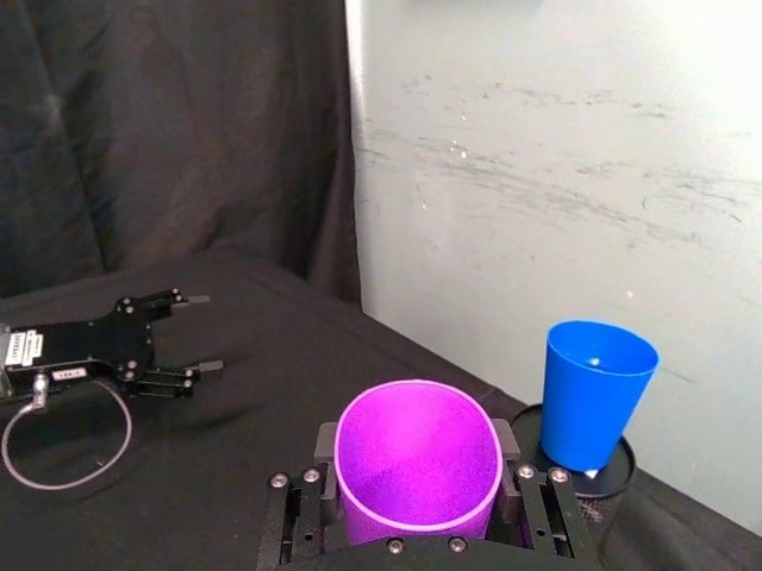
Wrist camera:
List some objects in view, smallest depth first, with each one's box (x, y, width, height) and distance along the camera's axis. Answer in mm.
- blue cup: [541, 321, 117, 150]; 258 mm
- black mesh cup: [512, 404, 124, 152]; 280 mm

